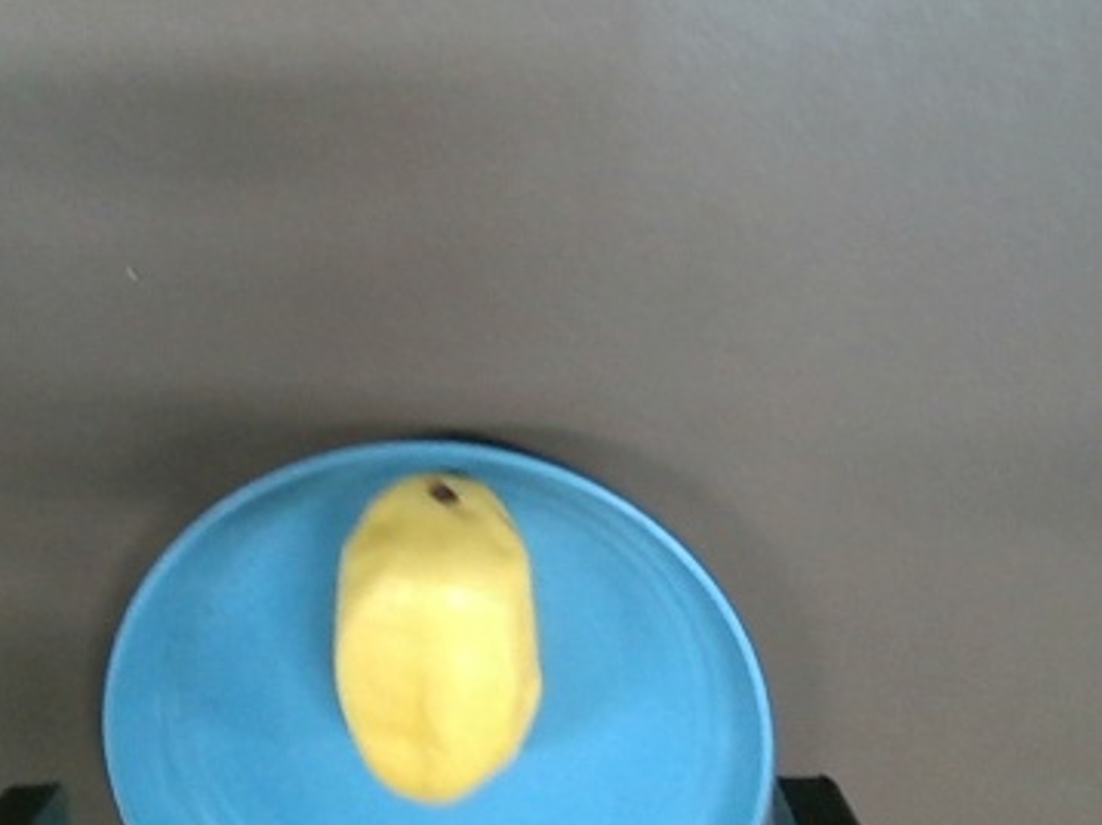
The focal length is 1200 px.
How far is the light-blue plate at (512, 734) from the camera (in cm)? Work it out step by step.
Physical size ≈ 19.3 cm
Endpoints: (106, 734), (771, 734)
Size in the image = 771 - 106 = 665 px
Distance = focal length · physical size / size in the image = 1200 · 19.3 / 665 = 34.8 cm
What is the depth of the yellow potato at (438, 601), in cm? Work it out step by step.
Physical size ≈ 8.6 cm
Endpoints: (438, 475), (438, 801)
Size in the image = 801 - 475 = 326 px
Distance = focal length · physical size / size in the image = 1200 · 8.6 / 326 = 31.7 cm
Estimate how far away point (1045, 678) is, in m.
0.354
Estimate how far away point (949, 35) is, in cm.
30.6
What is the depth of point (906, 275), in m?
0.324
